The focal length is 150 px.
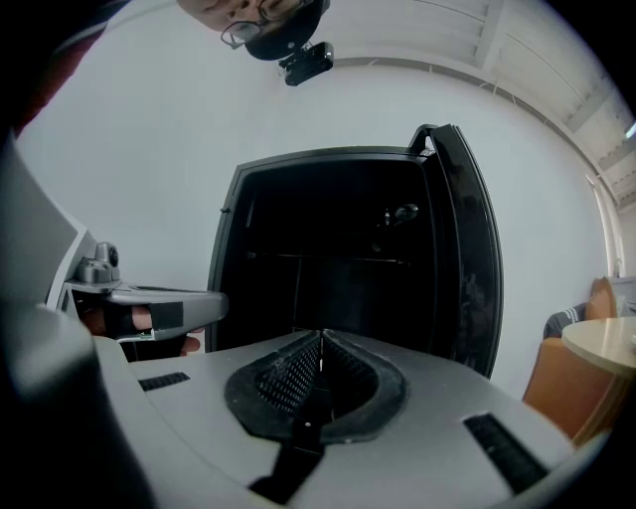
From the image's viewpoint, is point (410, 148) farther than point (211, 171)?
No

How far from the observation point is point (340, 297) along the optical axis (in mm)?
446

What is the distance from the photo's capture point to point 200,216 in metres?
0.58

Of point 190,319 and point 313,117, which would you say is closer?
point 190,319

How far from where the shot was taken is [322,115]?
2.366 feet

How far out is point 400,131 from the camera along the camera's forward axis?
640mm

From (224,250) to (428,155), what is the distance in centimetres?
37.0

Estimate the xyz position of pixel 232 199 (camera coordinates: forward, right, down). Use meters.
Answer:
(0.257, -0.171, -0.108)

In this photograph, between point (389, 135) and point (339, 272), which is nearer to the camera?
point (339, 272)

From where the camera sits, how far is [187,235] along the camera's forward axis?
524 millimetres

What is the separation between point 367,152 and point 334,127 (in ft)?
2.42

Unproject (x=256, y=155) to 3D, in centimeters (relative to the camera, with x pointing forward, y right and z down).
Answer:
(67.0, -33.2, -52.4)

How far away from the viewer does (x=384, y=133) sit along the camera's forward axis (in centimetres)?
65.2

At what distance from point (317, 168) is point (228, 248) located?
20.6cm

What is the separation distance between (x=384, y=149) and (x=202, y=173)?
803 millimetres

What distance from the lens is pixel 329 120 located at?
2.314 feet

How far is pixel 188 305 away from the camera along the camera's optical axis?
0.11 m

